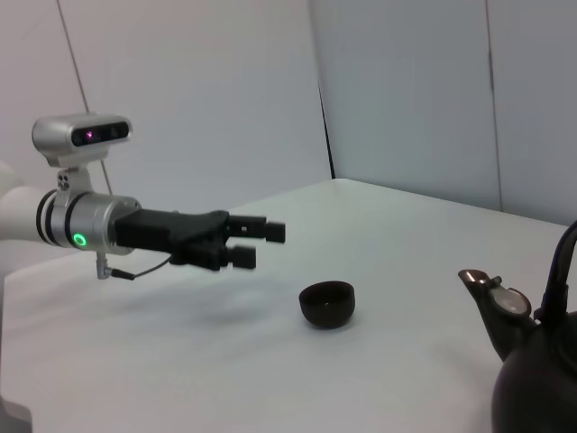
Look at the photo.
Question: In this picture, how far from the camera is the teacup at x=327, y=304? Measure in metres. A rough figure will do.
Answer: 0.48 m

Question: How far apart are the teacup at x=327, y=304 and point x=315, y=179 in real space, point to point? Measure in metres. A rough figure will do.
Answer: 0.58 m

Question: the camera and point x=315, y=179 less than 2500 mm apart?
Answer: yes

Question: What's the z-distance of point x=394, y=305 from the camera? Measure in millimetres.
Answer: 512 mm

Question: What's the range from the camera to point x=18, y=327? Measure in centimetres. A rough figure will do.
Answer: 61 cm

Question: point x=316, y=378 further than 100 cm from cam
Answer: no

